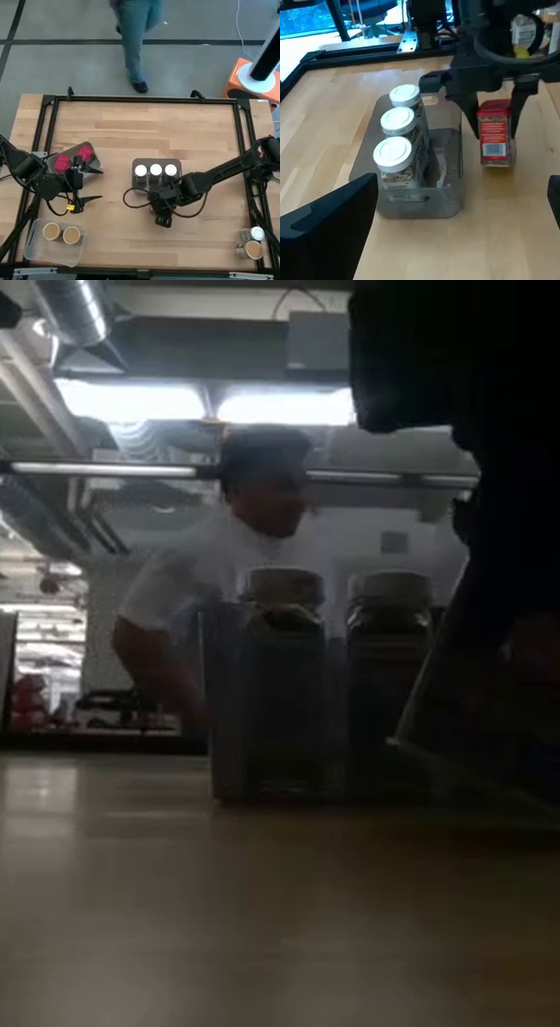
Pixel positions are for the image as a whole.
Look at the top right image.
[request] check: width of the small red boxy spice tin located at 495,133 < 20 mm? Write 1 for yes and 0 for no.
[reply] 0
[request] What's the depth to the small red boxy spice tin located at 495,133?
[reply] ~330 mm
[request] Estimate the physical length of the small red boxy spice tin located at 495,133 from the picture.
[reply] ~90 mm
